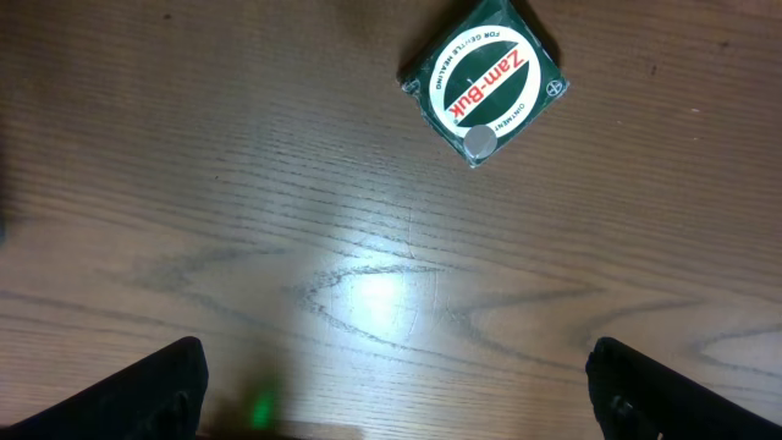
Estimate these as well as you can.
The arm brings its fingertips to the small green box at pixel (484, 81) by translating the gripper 45mm right, 48mm up and 136mm forward.
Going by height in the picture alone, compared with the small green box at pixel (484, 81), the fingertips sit lower.
